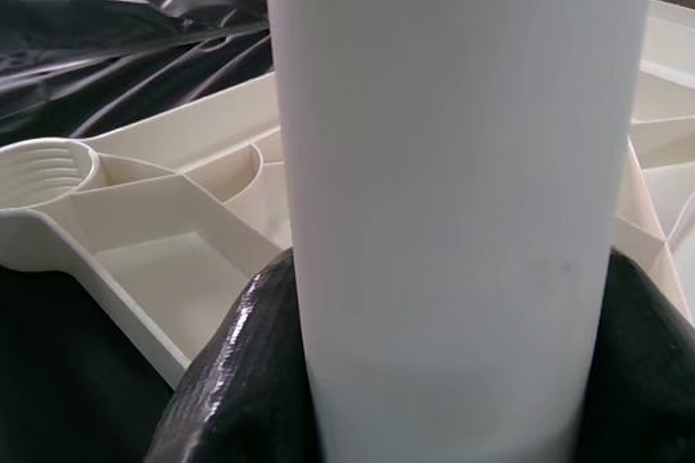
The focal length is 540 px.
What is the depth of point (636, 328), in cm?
6.1
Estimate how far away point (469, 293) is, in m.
0.054
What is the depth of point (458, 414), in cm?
5.8
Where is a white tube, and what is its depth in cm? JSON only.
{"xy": [498, 213], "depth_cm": 5.3}
